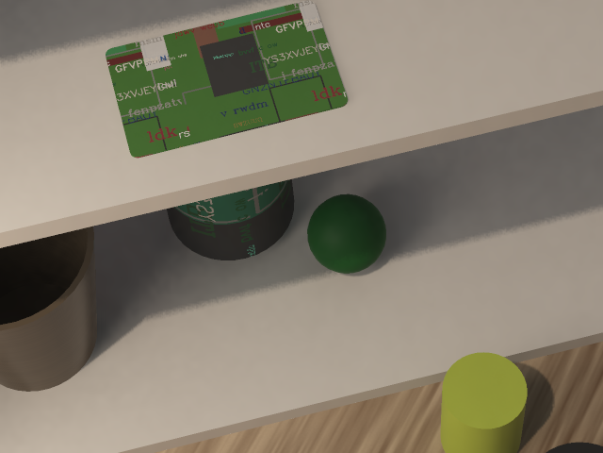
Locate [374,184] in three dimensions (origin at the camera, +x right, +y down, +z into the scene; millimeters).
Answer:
(38, -22, 856)

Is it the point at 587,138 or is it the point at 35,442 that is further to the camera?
the point at 587,138

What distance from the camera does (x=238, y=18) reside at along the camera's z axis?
0.650m

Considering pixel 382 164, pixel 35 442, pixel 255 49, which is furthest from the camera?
pixel 382 164

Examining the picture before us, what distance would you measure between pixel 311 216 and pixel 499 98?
210mm

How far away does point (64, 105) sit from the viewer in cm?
63.4

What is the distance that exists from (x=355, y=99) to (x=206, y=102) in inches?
2.26

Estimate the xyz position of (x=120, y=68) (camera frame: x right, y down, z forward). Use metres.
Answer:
(-0.071, -0.062, 0.640)

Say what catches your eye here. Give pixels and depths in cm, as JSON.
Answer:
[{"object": "cylinder", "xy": [482, 405], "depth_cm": 74.3}, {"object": "ball", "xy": [347, 233], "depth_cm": 79.8}]

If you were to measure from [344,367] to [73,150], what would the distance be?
0.760ft

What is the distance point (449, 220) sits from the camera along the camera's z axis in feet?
2.764

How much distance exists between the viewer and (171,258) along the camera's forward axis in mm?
840

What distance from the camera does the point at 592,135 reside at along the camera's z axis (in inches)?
34.04

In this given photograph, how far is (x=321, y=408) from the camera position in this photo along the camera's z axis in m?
0.798

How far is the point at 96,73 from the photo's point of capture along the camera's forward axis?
2.103ft

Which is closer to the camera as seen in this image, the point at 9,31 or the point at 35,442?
the point at 9,31

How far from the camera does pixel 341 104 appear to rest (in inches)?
24.62

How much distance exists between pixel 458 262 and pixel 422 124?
0.721 feet
